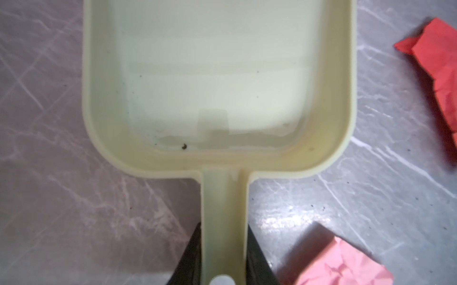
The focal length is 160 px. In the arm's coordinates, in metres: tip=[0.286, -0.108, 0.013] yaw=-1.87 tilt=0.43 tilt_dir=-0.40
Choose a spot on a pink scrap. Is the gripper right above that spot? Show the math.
Pink scrap: pixel (346, 266)
Where the gripper would land: (221, 232)
Gap right in the picture ~ 0.075 m
Gap up in the picture ~ -0.021 m
Picture right, in the arm's axes = (cos(yaw), sin(yaw)) = (cos(-1.87), sin(-1.87)) = (-0.295, -0.956)
Picture up, in the arm's axes = (-sin(yaw), cos(yaw)) = (0.956, -0.295)
Move = gap right * picture right + gap up * picture up = 0.075 * (-0.295, -0.956) + (-0.021) * (0.956, -0.295) = (-0.042, -0.066) m
New position = tip + move = (0.286, -0.108) + (-0.042, -0.066) = (0.244, -0.174) m
Length of the move = sqrt((-0.042)**2 + (-0.066)**2) = 0.078 m
Lined up (within 0.02 m)? 0.078 >= 0.02, so no
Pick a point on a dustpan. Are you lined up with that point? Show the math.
Dustpan: pixel (222, 86)
Where the gripper would land: (221, 232)
Gap right in the picture ~ 0.001 m
Gap up in the picture ~ 0.080 m
Picture right, in the arm's axes = (cos(yaw), sin(yaw)) = (cos(-1.87), sin(-1.87)) = (-0.295, -0.956)
Picture up, in the arm's axes = (-sin(yaw), cos(yaw)) = (0.956, -0.295)
Move = gap right * picture right + gap up * picture up = 0.001 * (-0.295, -0.956) + 0.080 * (0.956, -0.295) = (0.076, -0.025) m
New position = tip + move = (0.286, -0.108) + (0.076, -0.025) = (0.362, -0.133) m
Length of the move = sqrt(0.076**2 + (-0.025)**2) = 0.080 m
Lined up (within 0.02 m)? 0.080 >= 0.02, so no
